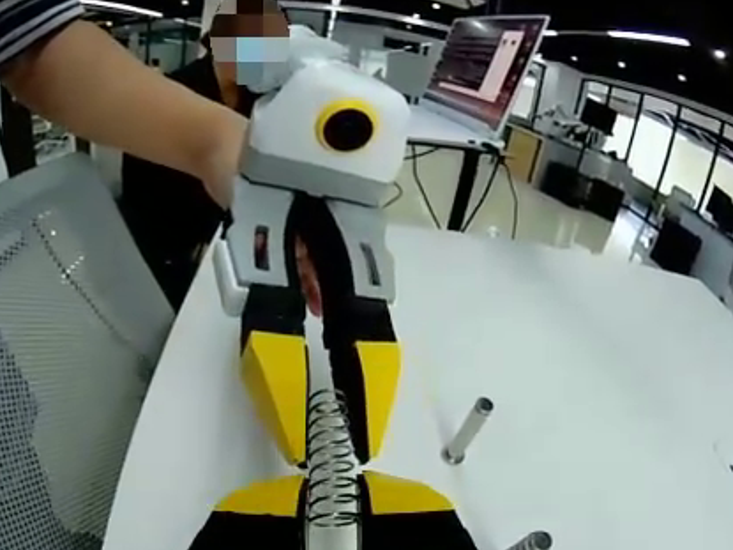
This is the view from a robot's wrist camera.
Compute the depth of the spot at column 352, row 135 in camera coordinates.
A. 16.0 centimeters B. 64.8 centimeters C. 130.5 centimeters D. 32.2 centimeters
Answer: A. 16.0 centimeters
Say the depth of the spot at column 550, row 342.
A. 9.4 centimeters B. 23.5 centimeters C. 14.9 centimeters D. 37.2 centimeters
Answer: D. 37.2 centimeters
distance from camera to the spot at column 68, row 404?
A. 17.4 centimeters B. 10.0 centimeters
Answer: A. 17.4 centimeters
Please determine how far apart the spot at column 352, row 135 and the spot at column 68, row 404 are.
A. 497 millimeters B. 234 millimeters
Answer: B. 234 millimeters
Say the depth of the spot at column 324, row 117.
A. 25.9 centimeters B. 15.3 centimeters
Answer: B. 15.3 centimeters
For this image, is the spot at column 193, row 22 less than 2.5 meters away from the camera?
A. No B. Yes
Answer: A. No
